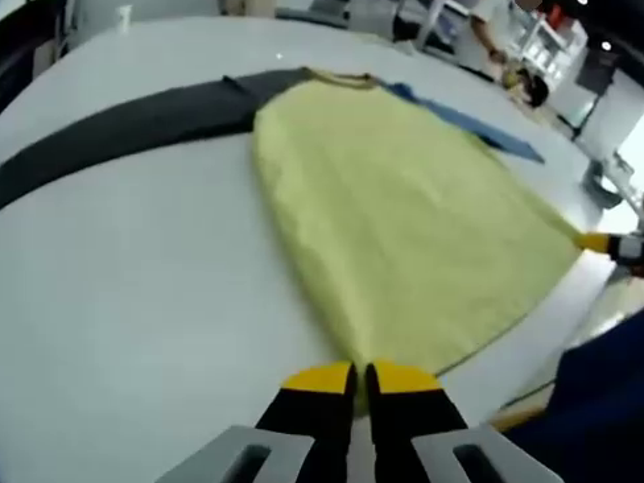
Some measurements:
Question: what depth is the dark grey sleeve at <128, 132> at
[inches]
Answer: 8.3 in.

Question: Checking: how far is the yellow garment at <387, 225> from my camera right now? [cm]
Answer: 20.6 cm.

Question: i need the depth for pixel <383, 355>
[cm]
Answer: 14.1 cm.

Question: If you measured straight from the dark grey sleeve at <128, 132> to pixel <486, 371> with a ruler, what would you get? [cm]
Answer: 35.7 cm.

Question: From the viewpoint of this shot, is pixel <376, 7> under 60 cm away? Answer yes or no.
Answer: No.

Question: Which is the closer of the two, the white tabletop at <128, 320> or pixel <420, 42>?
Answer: The white tabletop at <128, 320>.

